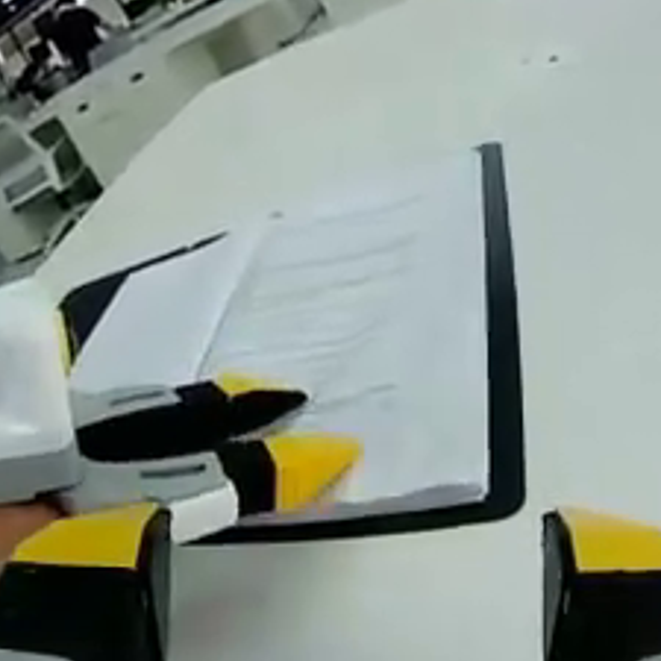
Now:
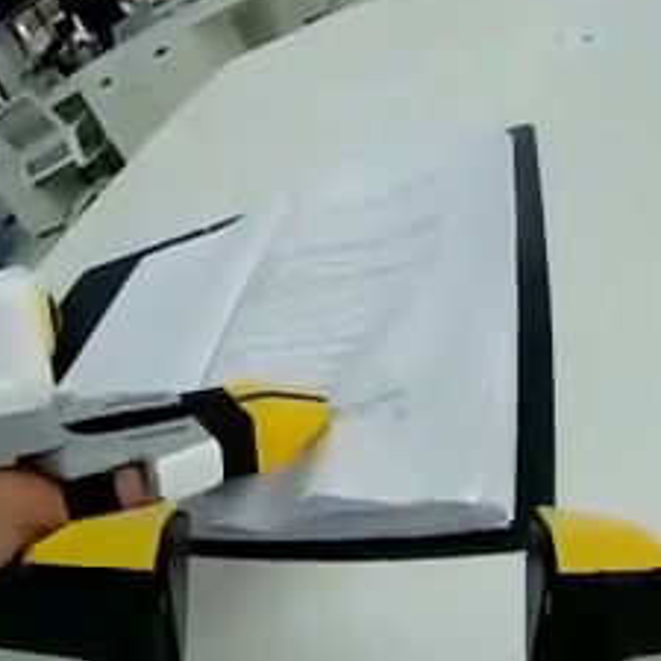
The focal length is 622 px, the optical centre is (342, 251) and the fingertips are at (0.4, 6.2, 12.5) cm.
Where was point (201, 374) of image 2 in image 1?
[191, 377]
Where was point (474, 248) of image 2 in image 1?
[448, 259]
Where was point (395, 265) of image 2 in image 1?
[374, 277]
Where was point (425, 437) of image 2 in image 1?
[405, 429]
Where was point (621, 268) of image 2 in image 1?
[583, 273]
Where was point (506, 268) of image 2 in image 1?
[476, 275]
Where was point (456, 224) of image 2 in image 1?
[432, 238]
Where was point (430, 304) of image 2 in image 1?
[408, 311]
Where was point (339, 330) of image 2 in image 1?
[322, 336]
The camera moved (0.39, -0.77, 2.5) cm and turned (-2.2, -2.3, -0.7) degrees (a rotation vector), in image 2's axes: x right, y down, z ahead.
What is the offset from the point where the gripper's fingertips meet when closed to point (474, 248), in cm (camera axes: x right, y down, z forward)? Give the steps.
Match in image 1: (448, 259)
Lens distortion: too large to triangulate
Depth: about 34.4 cm
Right of the camera = (x - centre x) * depth / focal length = (474 - 342) * 34.4 / 622 = 7.3 cm
Down from the camera = (y - centre y) * depth / focal length = (248 - 251) * 34.4 / 622 = -0.2 cm
From the fingertips = (right, down, depth) - fingertips = (7.3, -0.2, 34.4) - (0.4, 6.2, 12.5) = (6.9, -6.4, 21.9) cm
Is that point where the fingertips would close? no
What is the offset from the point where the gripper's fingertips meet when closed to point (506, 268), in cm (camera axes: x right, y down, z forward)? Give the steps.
Match in image 1: (476, 275)
Lens distortion: small
Corrected for the turn = (476, 275) rotated by (2.2, 2.3, 0.7) degrees = (502, 253)
Parallax in y = 253 - 268 = -15 px
Pixels from centre = 253 - 251 = 2 px
Depth = (focal length * move down - pixels from centre * move ahead) / parallax = (622 * (-0.77) - 2 * 2.5) / (-15) = (-478.94 - 5) / (-15) = -483.94 / (-15) = 32.3 cm
Right of the camera: about 8.8 cm
Down from the camera: about 0.9 cm
From the fingertips = (right, down, depth) - fingertips = (8.8, 0.9, 32.3) - (0.4, 6.2, 12.5) = (8.4, -5.3, 19.8) cm
Is that point where the fingertips would close? no
